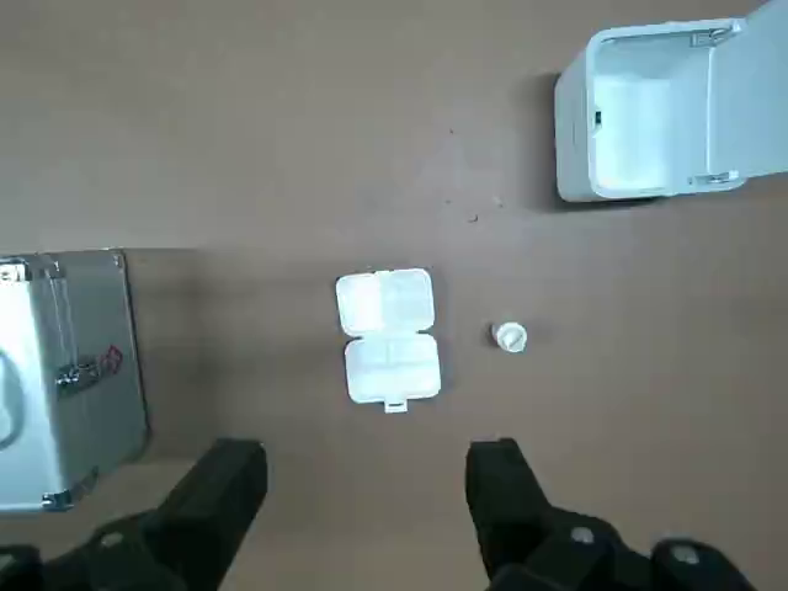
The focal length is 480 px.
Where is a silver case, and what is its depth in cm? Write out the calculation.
Location: (72, 405)
Opposite edges: (73, 253), (73, 504)
Apparent span = 504 - 253 = 251 px
Real span ≈ 24.8 cm
Depth = focal length * real span / apparent span = 480 * 24.8 / 251 = 47.4 cm
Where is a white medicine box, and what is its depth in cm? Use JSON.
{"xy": [671, 107], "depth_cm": 51.8}
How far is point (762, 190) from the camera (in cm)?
54.5
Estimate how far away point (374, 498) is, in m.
0.61
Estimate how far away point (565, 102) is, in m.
0.49
